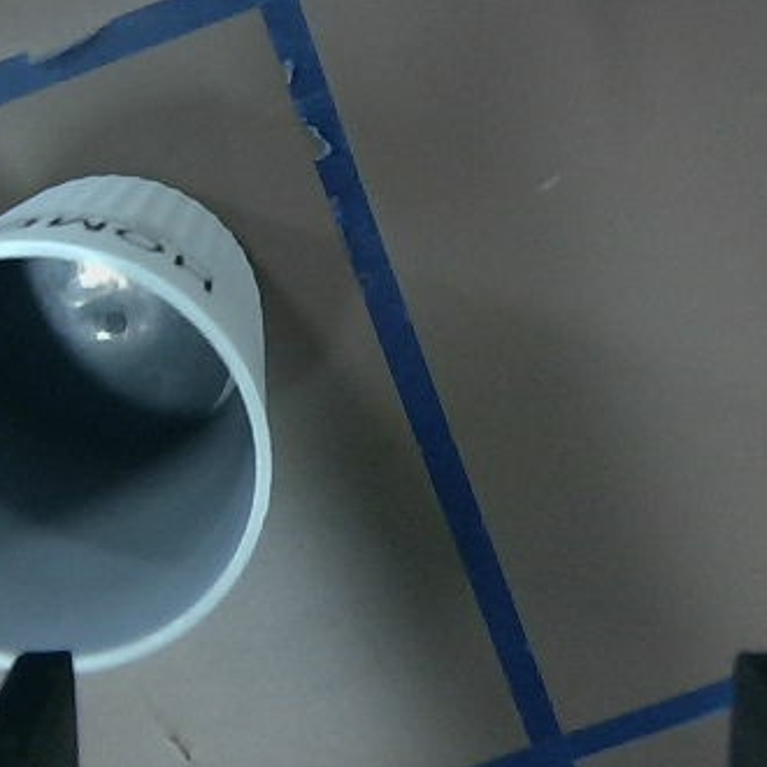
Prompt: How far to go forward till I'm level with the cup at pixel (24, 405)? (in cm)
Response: 9.6 cm

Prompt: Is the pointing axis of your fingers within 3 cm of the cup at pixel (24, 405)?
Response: no

